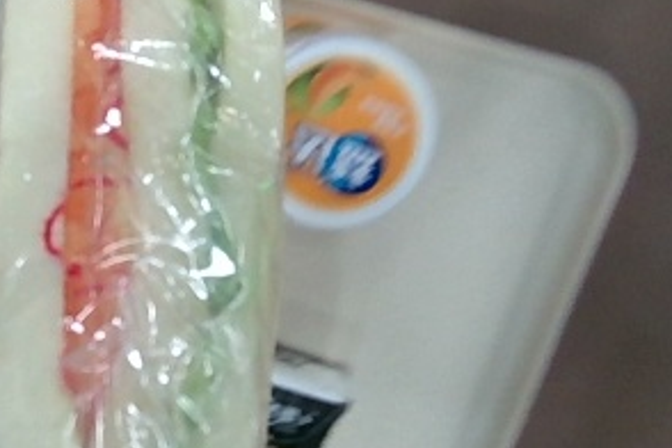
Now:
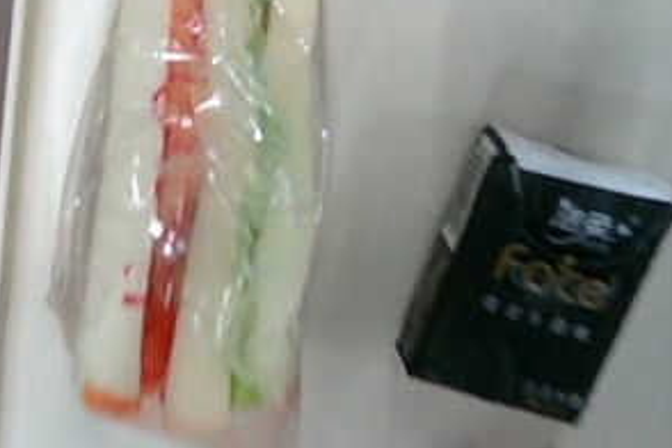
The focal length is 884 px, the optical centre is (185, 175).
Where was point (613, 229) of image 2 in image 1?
[299, 418]
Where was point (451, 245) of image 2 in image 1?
hidden
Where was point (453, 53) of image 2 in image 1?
hidden
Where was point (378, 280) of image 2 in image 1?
hidden
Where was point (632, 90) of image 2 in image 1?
[332, 309]
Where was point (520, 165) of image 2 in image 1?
hidden
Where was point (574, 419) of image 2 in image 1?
out of view
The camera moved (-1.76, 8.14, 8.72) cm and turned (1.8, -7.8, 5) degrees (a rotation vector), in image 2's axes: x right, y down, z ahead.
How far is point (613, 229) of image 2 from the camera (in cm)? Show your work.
In image 1: (299, 418)
Lens distortion: small
Without the rotation = (299, 418) rotated by (-1.8, 7.8, -5) degrees = (449, 439)
Disparity in y = 439 - 229 = 210 px
Pixels from centre = 439 - 175 = 264 px
Depth = (focal length × move down - pixels from centre × move ahead) / disparity = (884 × 8.14 - 264 × 8.72) / 210 = (7195.76 - 2302.08) / 210 = 4893.68 / 210 = 23.3 cm
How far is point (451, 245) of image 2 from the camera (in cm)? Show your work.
In image 1: hidden, so can't triangulate
Estimated depth ≈ 24.0 cm
